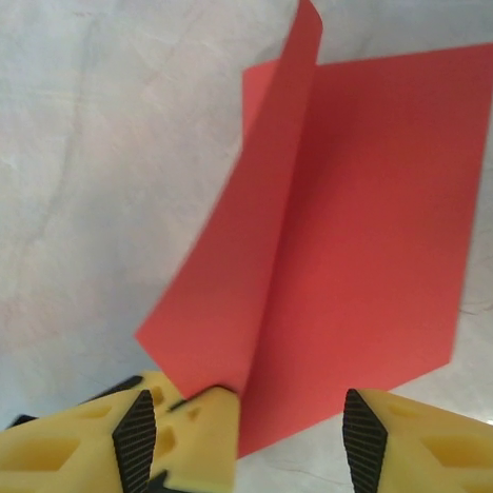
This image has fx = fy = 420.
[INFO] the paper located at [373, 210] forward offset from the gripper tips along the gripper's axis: 6.9 centimeters
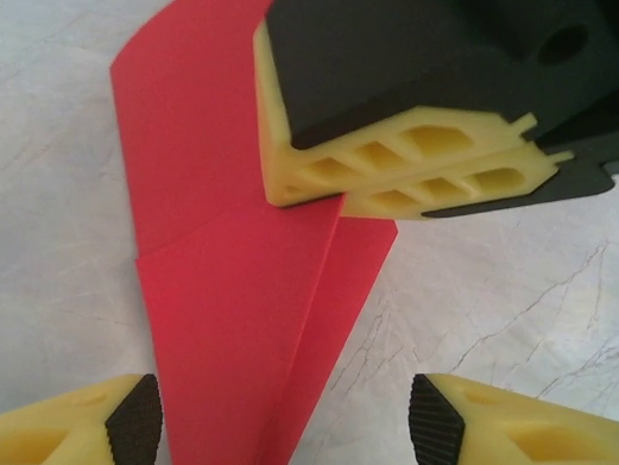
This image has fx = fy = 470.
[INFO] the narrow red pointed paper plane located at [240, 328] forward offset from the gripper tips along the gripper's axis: 2.8 centimeters
